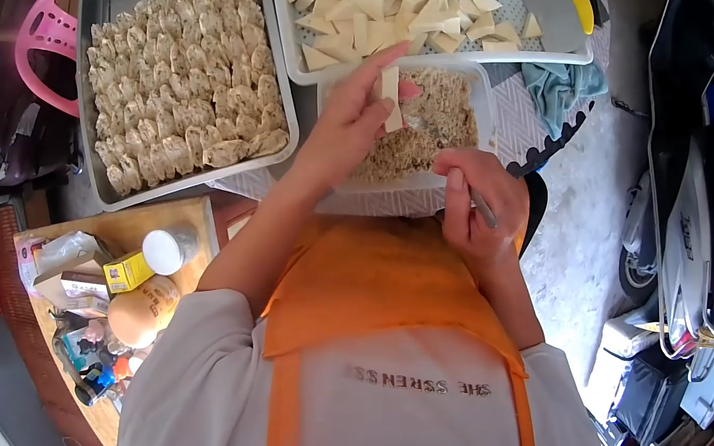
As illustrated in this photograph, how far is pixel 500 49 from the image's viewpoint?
1.196ft

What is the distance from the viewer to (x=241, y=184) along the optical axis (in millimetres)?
419

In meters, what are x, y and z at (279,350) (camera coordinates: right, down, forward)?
(-0.055, 0.091, 0.210)

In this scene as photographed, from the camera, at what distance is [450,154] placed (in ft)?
0.780

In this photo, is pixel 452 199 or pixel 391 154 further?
pixel 391 154

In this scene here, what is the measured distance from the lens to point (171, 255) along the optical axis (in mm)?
477

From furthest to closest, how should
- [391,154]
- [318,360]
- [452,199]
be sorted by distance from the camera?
[391,154] > [452,199] > [318,360]

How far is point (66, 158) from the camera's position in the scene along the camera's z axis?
0.943 meters

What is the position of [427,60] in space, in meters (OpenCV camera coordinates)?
(0.085, -0.189, 0.333)

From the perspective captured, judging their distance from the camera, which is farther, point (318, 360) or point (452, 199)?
point (452, 199)

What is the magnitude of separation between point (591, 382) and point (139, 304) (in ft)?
6.335

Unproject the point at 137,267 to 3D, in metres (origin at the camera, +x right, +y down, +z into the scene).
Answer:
(-0.402, 0.082, 0.482)

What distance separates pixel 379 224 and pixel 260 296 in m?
0.209

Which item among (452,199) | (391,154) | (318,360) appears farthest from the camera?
(391,154)

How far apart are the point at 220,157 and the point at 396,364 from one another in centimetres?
30.7

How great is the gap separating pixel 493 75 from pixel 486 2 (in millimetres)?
112

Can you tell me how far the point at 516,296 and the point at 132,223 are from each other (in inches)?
27.35

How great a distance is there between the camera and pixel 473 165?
0.223 meters

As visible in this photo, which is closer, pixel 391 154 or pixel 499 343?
pixel 499 343

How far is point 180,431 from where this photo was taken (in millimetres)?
133

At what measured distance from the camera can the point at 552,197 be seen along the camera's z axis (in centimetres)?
111.7

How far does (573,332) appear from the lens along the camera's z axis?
124.5 cm

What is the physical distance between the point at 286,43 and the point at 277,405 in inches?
14.66
